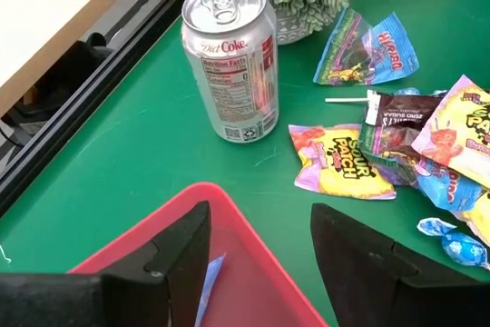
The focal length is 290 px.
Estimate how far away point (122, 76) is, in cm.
34.6
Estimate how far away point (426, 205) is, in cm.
22.6
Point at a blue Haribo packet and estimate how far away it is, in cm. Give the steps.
Position in the image: (368, 57)
Edge pixels: (326, 46), (411, 46)
Span in pixels = 411 - 326 = 85 px
Real span ≈ 8.0 cm
Distance from the camera = focal length · real span / span in pixels = 290 · 8.0 / 85 = 27.3 cm
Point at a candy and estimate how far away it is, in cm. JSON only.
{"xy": [338, 173], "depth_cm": 23.2}
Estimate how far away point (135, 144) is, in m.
0.301
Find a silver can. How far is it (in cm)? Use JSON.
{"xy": [229, 26], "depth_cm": 17.7}
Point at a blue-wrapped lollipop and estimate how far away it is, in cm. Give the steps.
Position in the image: (467, 251)
Edge pixels: (457, 261), (472, 239)
Span in pixels = √((472 - 457)² + (261 - 239)²) = 27 px
Real span ≈ 1.8 cm
Distance from the camera = focal length · real span / span in pixels = 290 · 1.8 / 27 = 19.3 cm
